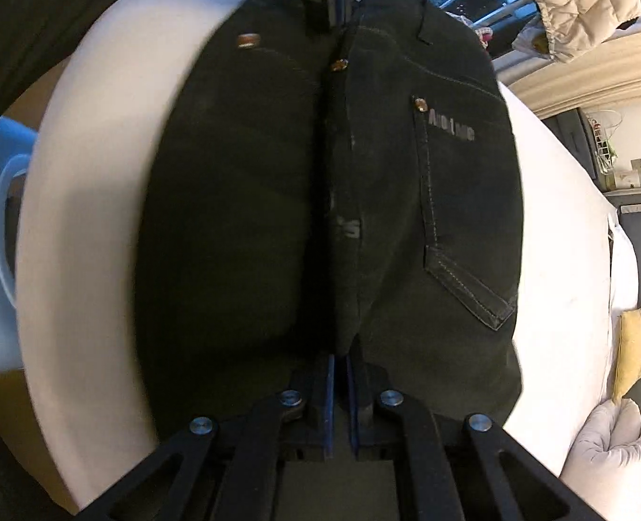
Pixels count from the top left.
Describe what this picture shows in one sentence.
A black gripper reaches toward a dark denim-like garment with copper-coloured rivets, laid out on a pale padded surface in a room.
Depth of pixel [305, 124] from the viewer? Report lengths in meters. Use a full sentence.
From the viewpoint of this photo, pixel [305, 124] is 0.146 m away.
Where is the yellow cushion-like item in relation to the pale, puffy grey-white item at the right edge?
The yellow item is just above the puffy grey-white item in the picture.
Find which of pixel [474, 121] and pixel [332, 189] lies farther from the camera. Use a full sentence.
When pixel [474, 121] and pixel [332, 189] are compared by camera distance, the farther is pixel [474, 121].
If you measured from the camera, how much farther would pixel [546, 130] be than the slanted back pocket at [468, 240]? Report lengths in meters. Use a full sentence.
Subtracting the depth of the slanted back pocket at [468, 240] from that of pixel [546, 130] gives 0.216 m.
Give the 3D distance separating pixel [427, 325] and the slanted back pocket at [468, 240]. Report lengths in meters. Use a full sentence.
A string stretched from pixel [427, 325] to the slanted back pocket at [468, 240] would measure 0.068 m.
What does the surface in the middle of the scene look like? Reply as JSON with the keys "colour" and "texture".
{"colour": "white", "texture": "soft fabric"}
